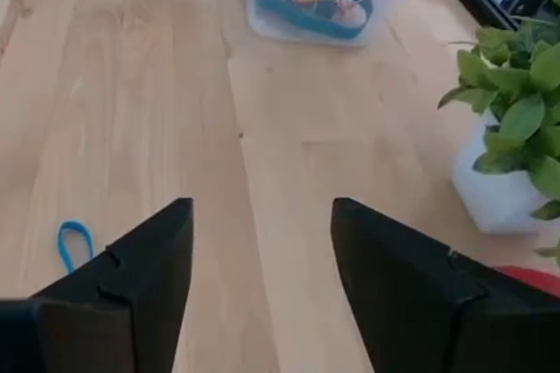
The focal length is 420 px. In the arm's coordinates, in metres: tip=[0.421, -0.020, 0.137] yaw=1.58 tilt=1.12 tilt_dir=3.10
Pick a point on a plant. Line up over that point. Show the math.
Plant: at (547, 74)
Going straight down, the gripper lands at: (212, 371)
Error right in the image ≈ 0.141 m
Error up in the image ≈ 0.094 m
Image right, in the arm's axes = (cos(yaw), sin(yaw)) = (cos(1.58), sin(1.58)) = (-0.009, 1.000)
Image up, in the arm's axes = (-sin(yaw), cos(yaw)) = (-1.000, -0.009)
Move = error right · image right + error up · image up = 0.141 · (-0.009, 1.000) + 0.094 · (-1.000, -0.009) = (-0.095, 0.140) m
Target = tip + move = (0.421, -0.020) + (-0.095, 0.140) = (0.326, 0.120) m
Length of the move = √((-0.095)² + 0.140²) = 0.169 m
Lined up to begin with (within 0.02 m)? 0.169 ≥ 0.02, so no
